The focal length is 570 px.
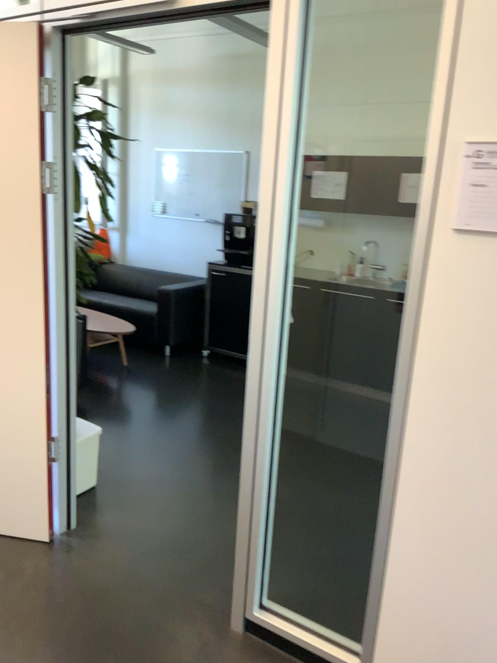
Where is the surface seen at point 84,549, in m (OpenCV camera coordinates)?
(-0.71, 0.94, 2.47)

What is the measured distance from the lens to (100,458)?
10.8 feet

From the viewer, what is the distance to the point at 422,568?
1.66 metres

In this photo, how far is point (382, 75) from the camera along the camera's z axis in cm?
453

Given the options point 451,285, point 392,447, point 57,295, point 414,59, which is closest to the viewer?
point 451,285

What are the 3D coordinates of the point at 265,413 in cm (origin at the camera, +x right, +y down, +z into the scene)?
(6, 27, 188)

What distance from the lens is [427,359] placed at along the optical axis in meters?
1.54

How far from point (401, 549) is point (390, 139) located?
151 inches

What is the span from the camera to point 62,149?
2236mm

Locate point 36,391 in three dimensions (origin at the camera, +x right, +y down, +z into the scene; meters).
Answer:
(-0.88, 0.25, 2.38)

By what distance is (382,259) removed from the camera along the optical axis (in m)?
4.86

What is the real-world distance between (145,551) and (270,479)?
81cm

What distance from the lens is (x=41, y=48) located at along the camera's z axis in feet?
6.82

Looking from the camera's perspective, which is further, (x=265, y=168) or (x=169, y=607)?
(x=169, y=607)

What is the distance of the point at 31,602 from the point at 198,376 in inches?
109

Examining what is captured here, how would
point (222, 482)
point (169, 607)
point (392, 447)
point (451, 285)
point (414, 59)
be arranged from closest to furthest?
1. point (451, 285)
2. point (392, 447)
3. point (169, 607)
4. point (222, 482)
5. point (414, 59)

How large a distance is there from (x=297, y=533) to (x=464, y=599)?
116 cm

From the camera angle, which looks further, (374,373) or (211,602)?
(374,373)

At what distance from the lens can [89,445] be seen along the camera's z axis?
288 centimetres

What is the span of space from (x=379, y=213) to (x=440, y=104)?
328cm

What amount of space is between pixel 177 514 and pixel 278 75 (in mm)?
2021

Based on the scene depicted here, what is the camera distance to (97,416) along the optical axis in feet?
12.8

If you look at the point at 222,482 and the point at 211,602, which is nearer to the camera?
the point at 211,602
